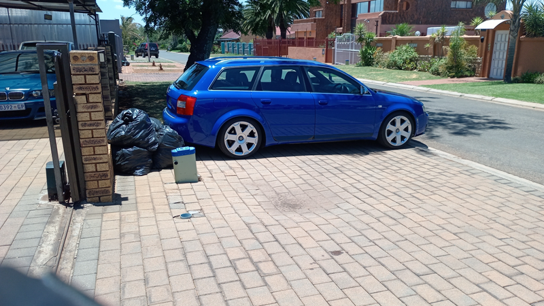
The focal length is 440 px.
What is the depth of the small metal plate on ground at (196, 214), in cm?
493.4
